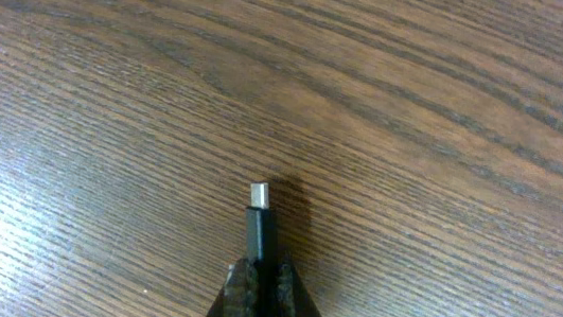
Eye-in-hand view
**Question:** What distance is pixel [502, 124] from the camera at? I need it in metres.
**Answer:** ~0.104 metres

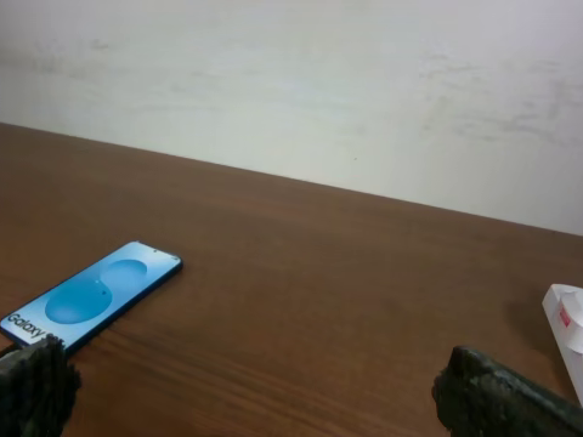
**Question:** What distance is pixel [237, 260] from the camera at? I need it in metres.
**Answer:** ~0.439 metres

